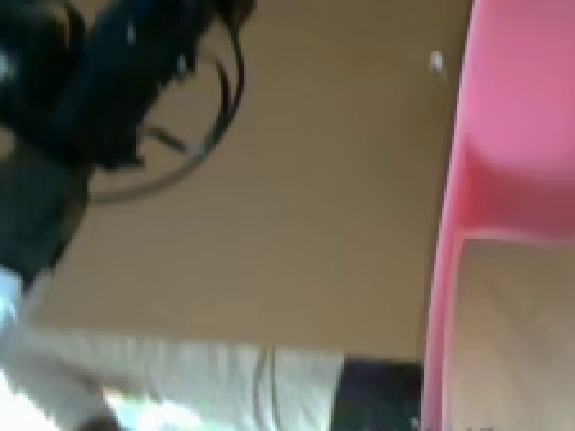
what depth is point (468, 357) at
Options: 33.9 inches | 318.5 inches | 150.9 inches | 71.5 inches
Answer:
33.9 inches
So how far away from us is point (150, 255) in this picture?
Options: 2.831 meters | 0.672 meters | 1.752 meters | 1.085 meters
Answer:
1.085 meters
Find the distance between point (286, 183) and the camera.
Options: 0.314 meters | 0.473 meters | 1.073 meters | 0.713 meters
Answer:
1.073 meters
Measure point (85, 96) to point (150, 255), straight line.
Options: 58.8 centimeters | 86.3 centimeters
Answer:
58.8 centimeters
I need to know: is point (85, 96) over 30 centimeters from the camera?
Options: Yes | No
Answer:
Yes
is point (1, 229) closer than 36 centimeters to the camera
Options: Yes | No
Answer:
No
